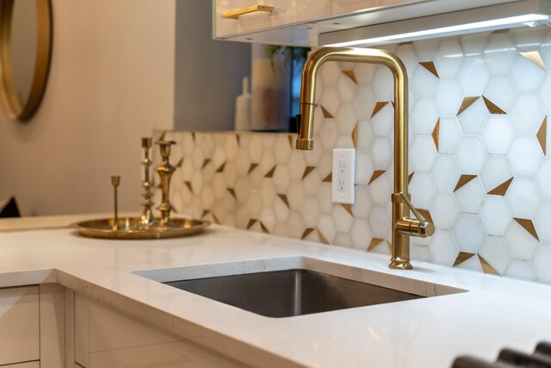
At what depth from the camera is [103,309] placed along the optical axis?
52.7 inches

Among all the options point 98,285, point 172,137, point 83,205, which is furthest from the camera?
point 83,205

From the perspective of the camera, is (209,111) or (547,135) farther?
(209,111)

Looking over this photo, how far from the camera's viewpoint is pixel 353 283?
4.94ft

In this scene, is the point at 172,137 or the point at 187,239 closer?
the point at 187,239

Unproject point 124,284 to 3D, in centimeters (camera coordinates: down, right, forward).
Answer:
(17, -26, 129)

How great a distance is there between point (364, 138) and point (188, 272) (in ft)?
1.62

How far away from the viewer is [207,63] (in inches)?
94.1

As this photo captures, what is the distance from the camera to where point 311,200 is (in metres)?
1.82

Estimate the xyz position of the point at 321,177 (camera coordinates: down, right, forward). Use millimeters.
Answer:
(-14, 108, 1792)

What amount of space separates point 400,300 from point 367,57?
17.7 inches

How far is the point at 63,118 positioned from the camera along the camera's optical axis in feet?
10.5

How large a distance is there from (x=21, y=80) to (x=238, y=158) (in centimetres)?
199

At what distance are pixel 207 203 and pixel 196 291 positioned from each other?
747 mm

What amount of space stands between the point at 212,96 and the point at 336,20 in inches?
45.8

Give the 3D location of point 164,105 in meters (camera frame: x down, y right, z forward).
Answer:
(-0.25, -0.35, 2.39)

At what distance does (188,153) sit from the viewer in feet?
7.49

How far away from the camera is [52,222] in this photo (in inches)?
82.7

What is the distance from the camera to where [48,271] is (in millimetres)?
1435

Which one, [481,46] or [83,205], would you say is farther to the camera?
[83,205]

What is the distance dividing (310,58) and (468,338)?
0.57m

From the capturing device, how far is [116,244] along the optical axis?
177 cm

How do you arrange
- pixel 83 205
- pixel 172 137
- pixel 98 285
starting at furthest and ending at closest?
pixel 83 205, pixel 172 137, pixel 98 285
